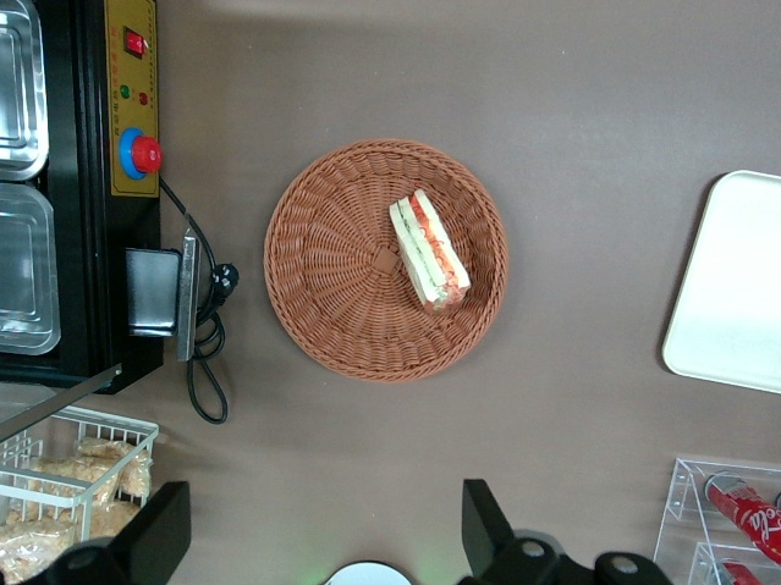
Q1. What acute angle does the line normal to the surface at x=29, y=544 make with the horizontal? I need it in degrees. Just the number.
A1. 87

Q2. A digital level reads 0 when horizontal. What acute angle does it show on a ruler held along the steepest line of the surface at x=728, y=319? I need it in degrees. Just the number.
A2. 1

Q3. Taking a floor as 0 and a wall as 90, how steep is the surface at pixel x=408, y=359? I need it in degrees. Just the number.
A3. 42

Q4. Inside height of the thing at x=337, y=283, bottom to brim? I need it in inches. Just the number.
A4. 1.6

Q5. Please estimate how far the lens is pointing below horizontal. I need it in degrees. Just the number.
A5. 80

